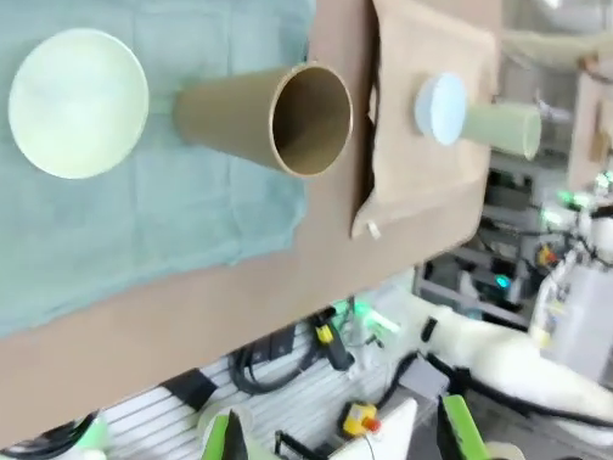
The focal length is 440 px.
Prompt: Camera-to-point <99, 213> range? (Unit: centimeters)
Response: approx. 37.6 centimetres

Prompt: Camera-to-point <515, 240> range? (Unit: centimeters)
Response: approx. 256.4 centimetres

Prompt: Camera-to-point <97, 407> range? (Unit: centimeters)
Response: approx. 42.1 centimetres

Prompt: Camera-to-point <96, 198> range? (Unit: centimeters)
Response: approx. 37.2 centimetres

Prompt: Camera-to-point <102, 111> range? (Unit: centimeters)
Response: approx. 33.7 centimetres

Prompt: Camera-to-point <190, 267> range? (Unit: centimeters)
Response: approx. 46.8 centimetres

